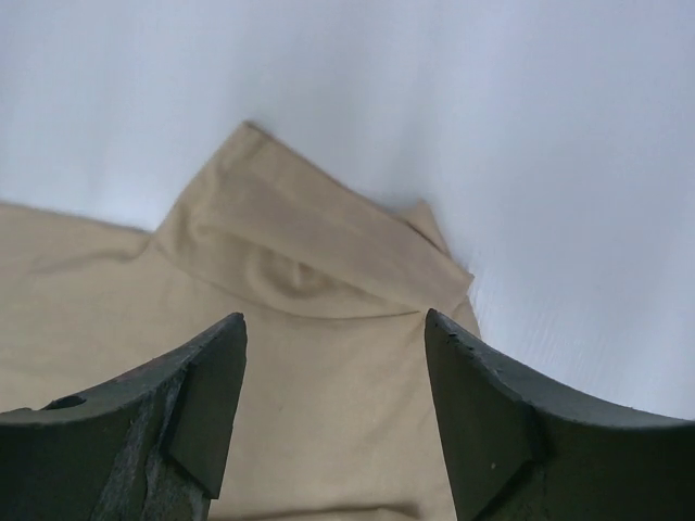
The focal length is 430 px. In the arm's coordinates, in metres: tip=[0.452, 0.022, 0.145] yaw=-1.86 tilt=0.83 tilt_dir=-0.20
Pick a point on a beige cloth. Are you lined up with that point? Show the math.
Beige cloth: at (333, 277)
Spot straight below the gripper: (356, 285)
Offset right in the picture ≈ -0.014 m
Offset up in the picture ≈ 0.005 m
Picture right, in the arm's axes = (cos(yaw), sin(yaw)) = (cos(-1.86), sin(-1.86)) = (-0.285, -0.958)
Picture up, in the arm's axes = (-sin(yaw), cos(yaw)) = (0.958, -0.285)
Move = offset right × picture right + offset up × picture up = -0.014 × (-0.285, -0.958) + 0.005 × (0.958, -0.285) = (0.009, 0.012) m
Target = tip + move = (0.452, 0.022) + (0.009, 0.012) = (0.461, 0.034) m
Distance to move = √(0.009² + 0.012²) = 0.015 m
Lined up (within 0.02 m)? 0.015 < 0.02, so yes
